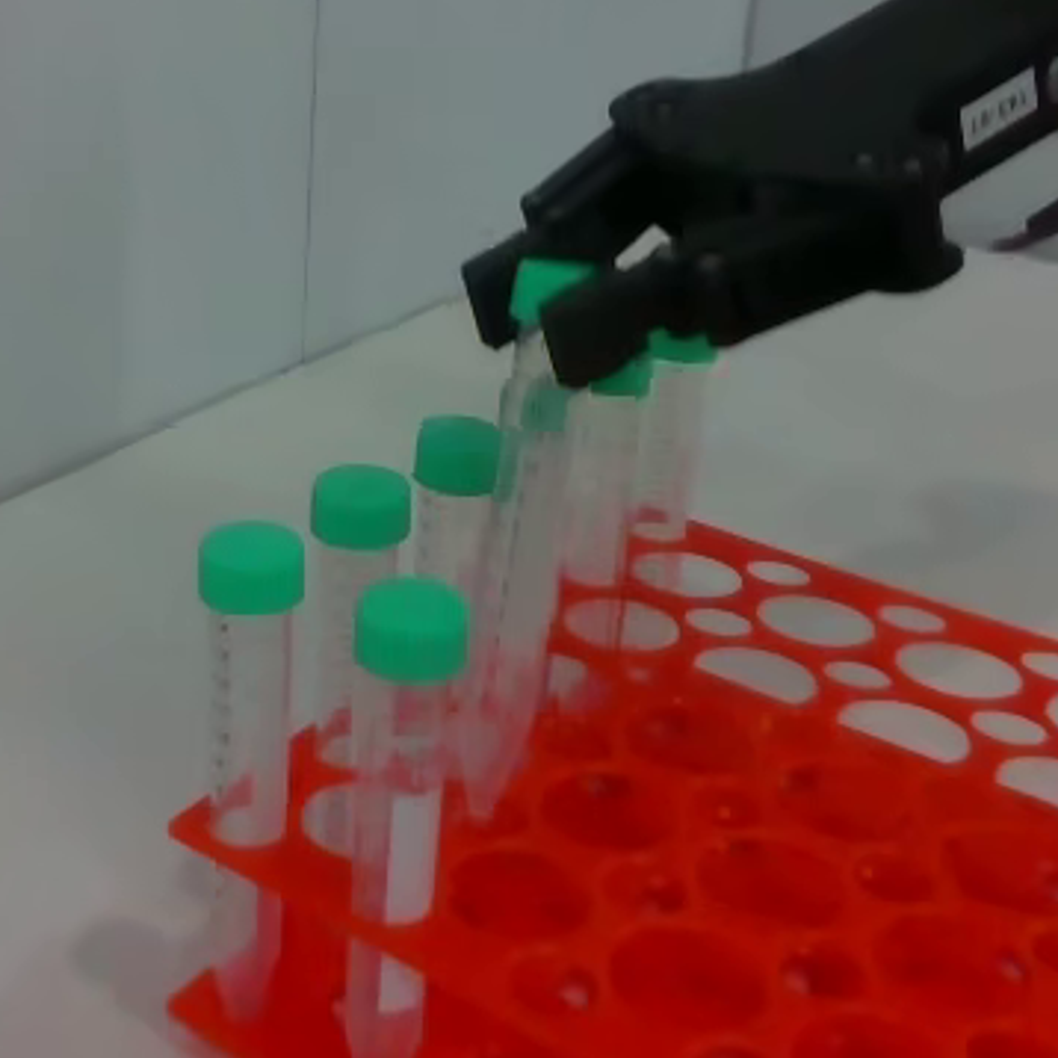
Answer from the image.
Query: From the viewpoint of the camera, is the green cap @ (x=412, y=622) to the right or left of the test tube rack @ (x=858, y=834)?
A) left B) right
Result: A
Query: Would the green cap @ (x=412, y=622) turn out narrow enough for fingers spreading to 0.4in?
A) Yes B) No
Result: B
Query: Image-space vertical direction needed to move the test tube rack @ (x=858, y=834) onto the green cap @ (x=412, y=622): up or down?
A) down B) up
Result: B
